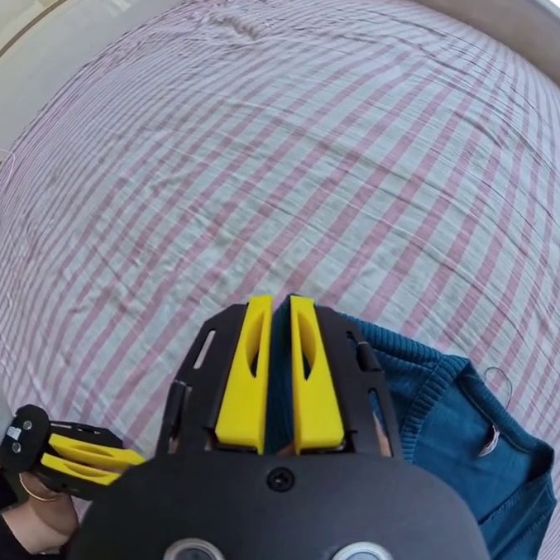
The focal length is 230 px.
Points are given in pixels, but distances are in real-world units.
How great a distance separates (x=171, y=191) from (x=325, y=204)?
26.0 cm

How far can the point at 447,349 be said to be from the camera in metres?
0.235

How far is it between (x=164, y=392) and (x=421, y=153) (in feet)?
1.784

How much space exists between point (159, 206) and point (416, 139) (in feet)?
1.497

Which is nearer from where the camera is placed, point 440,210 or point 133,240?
point 440,210

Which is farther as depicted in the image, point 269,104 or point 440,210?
point 269,104

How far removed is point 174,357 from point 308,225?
0.859 feet

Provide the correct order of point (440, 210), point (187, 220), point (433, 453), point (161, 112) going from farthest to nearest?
point (161, 112)
point (187, 220)
point (440, 210)
point (433, 453)

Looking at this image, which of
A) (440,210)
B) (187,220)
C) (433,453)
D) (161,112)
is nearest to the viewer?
(433,453)

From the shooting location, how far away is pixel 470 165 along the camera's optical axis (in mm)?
291

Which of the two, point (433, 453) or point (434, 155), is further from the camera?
point (434, 155)

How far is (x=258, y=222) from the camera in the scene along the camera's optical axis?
0.328 metres

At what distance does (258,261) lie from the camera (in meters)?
0.314

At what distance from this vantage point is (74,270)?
0.362 metres

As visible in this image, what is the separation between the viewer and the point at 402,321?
25.6 cm

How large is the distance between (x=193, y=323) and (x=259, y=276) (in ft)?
0.365

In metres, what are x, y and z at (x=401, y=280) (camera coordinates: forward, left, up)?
(0.271, -0.154, 0.002)

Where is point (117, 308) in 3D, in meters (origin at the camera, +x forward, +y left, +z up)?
(0.327, 0.269, -0.042)

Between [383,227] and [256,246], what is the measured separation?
176 mm

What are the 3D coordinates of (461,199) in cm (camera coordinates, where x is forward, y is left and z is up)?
(28.0, -27.5, 12.9)

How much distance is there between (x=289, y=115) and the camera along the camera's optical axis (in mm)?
373

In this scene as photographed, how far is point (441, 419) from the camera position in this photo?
0.209 m

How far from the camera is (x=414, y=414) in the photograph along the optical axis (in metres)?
0.207
